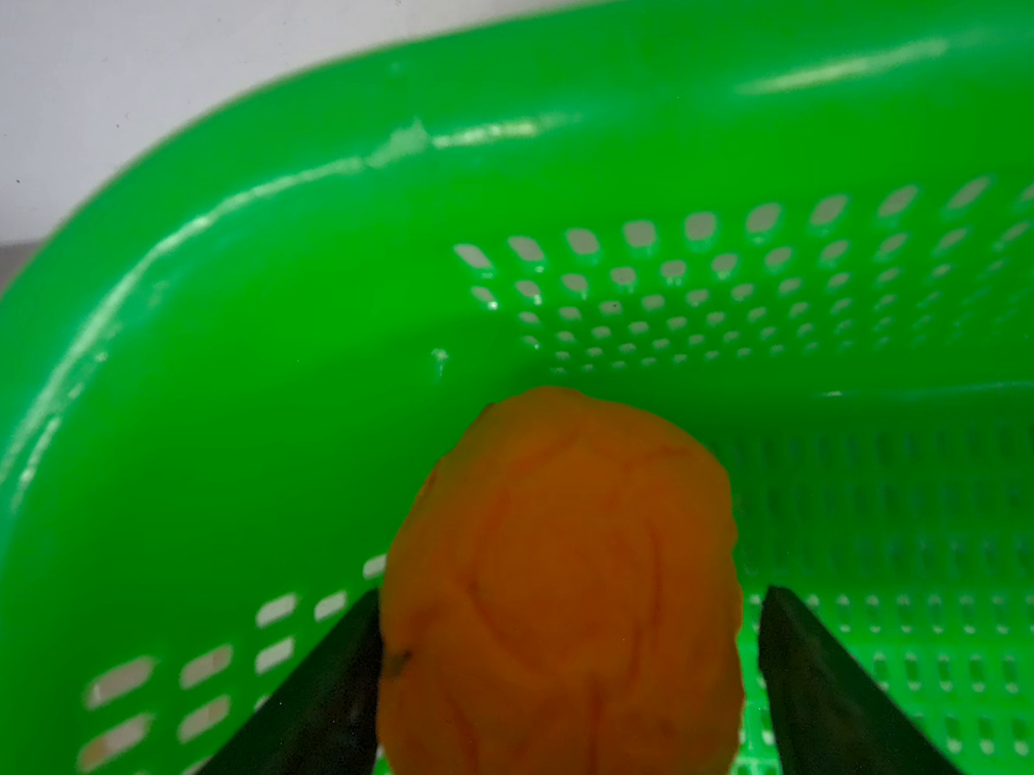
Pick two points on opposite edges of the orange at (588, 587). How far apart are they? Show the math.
Real size ≈ 5.9 cm
Endpoints: (381, 587), (740, 587)
Apparent size = 740 − 381 = 359 px
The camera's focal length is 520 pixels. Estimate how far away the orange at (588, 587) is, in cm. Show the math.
Distance = focal length × real size / apparent size = 520 × 5.9 / 359 = 8.5 cm
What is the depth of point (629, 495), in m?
0.087
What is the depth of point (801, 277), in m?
0.078
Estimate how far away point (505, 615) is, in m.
0.078
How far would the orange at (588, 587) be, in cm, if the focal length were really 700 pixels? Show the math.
Distance = focal length × real size / apparent size = 700 × 5.9 / 359 = 11.5 cm
